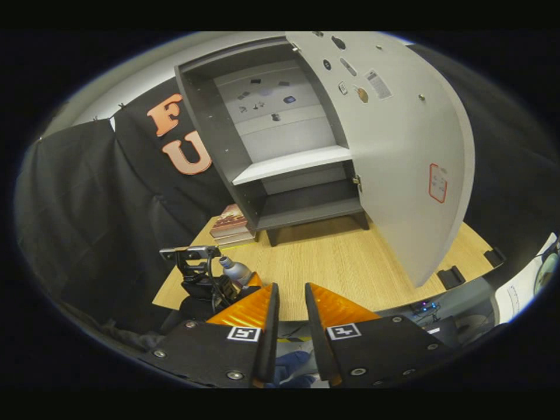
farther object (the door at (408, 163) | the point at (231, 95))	The point at (231, 95)
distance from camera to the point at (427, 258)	23 cm
